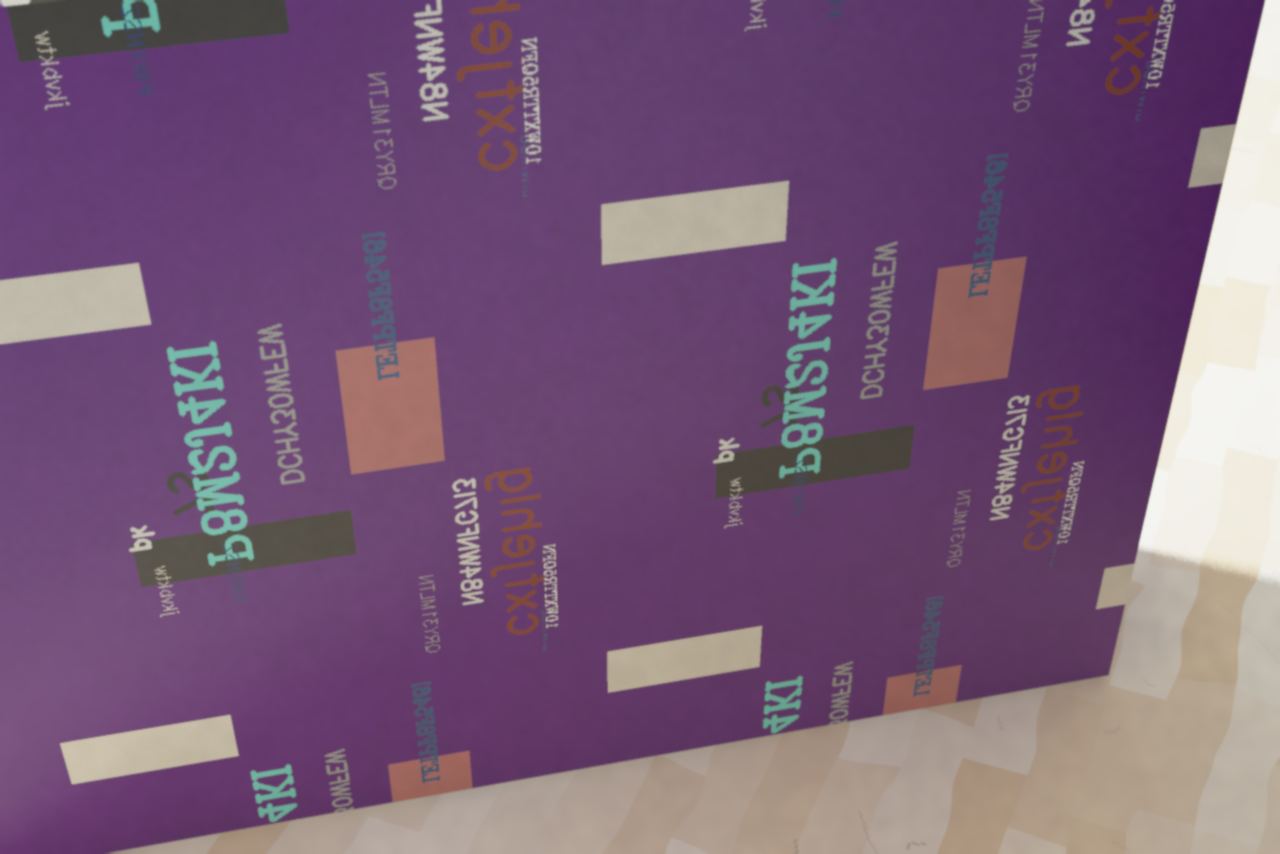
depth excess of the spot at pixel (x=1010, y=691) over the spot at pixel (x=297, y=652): 6.5 cm
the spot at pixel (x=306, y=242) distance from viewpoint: 35.2 cm
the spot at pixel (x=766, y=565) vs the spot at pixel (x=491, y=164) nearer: the spot at pixel (x=491, y=164)
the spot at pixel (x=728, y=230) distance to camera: 37.2 cm
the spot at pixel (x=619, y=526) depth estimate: 41.5 cm
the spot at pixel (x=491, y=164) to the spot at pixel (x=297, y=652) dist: 12.7 cm
